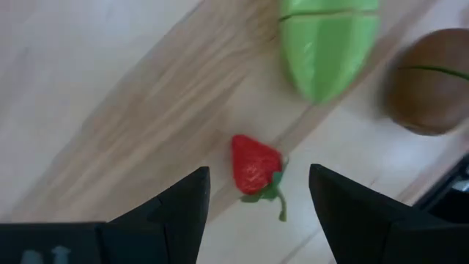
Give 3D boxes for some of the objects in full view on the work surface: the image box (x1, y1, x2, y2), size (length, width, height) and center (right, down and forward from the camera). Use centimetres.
red toy strawberry: [232, 135, 287, 221]; [4.5, 2.7, 3.0]; [1.1, 2.5, 14.2] cm

